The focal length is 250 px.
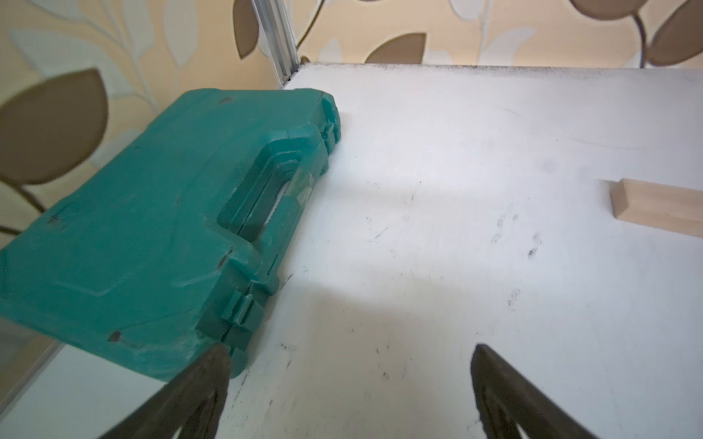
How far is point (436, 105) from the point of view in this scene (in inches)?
11.54

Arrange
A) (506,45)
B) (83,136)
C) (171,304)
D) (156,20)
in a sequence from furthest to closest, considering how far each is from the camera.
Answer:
(506,45) → (156,20) → (83,136) → (171,304)

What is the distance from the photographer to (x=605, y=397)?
12.7cm

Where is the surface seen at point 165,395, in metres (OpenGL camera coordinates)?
(-0.051, -0.046, -0.068)

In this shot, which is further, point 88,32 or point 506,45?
point 506,45

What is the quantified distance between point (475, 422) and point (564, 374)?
0.057 m

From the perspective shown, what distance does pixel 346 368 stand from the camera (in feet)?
0.490

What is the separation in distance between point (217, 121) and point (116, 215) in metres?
0.108

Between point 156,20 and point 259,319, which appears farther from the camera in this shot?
point 156,20

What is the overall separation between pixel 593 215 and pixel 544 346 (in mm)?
111

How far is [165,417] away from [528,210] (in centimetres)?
24.0

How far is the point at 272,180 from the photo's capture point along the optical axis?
216 millimetres

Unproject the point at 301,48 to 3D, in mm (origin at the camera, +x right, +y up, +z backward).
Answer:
(-83, 280, -429)

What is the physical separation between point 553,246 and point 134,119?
394 millimetres

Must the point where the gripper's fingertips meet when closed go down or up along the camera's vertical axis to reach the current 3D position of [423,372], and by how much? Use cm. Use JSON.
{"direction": "down", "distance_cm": 3.4}

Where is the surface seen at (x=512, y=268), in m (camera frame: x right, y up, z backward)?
(0.114, -0.033, -0.171)

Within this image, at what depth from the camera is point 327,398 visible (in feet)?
0.466

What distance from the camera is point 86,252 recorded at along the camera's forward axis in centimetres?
15.4

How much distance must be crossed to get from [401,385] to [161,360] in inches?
4.90

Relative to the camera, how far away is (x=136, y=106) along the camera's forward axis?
251 millimetres

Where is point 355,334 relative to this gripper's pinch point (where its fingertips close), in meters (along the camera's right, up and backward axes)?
(0.004, -0.021, -0.065)

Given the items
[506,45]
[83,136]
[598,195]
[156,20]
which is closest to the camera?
[598,195]

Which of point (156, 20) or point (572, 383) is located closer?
point (572, 383)

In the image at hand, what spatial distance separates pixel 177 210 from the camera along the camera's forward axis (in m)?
0.167

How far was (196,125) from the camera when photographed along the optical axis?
8.93 inches

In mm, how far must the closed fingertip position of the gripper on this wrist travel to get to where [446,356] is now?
82

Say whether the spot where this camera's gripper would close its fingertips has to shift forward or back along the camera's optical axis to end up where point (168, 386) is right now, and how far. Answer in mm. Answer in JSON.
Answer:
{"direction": "back", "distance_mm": 24}
